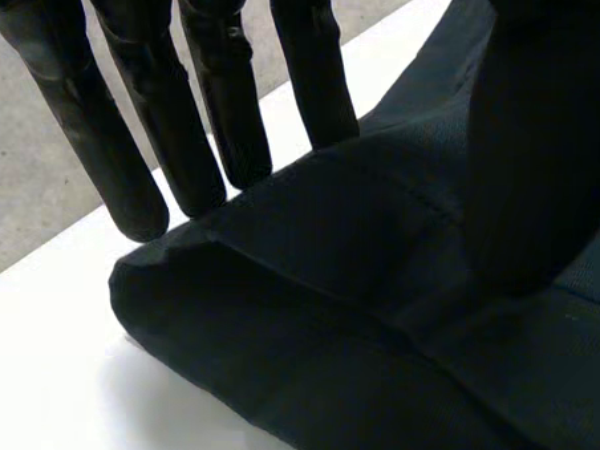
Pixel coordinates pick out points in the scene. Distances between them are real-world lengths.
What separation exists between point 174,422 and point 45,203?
42.4 centimetres

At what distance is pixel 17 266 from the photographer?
0.467 metres

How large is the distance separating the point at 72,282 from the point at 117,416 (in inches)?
7.25

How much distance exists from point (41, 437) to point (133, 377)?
0.111 ft

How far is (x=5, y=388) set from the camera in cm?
21.5

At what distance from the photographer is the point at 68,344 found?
225 millimetres

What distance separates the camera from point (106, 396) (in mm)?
167

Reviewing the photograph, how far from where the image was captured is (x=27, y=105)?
48.8 centimetres

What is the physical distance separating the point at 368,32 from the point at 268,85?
0.162 m

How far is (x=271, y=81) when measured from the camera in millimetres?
643

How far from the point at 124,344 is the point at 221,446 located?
89mm

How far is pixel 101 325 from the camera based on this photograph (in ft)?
0.738

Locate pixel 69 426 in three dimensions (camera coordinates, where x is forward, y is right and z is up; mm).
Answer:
(161, -73, -64)

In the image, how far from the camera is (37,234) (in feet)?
1.626

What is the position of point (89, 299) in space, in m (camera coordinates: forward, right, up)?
(0.268, -0.109, -0.039)

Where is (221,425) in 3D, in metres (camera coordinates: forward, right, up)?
(0.131, -0.020, -0.052)

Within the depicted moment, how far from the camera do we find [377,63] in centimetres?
44.3
